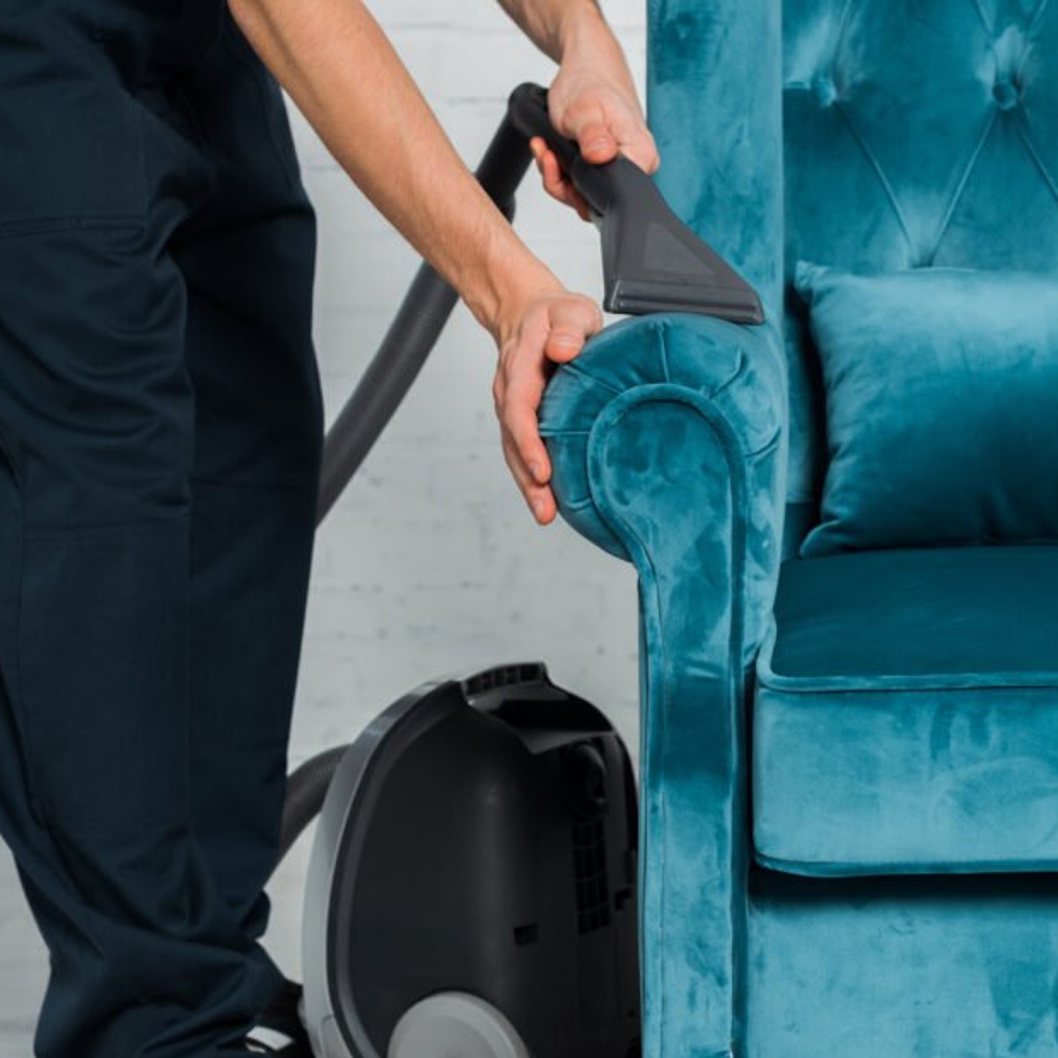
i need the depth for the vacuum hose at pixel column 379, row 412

268.1 cm, roughly.

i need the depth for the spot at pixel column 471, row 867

236.0 cm, roughly.

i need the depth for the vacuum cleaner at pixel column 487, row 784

236.8 cm, roughly.

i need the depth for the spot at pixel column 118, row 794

226.7 cm, roughly.

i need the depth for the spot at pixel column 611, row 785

246.2 cm, roughly.

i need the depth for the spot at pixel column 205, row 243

245.3 cm, roughly.

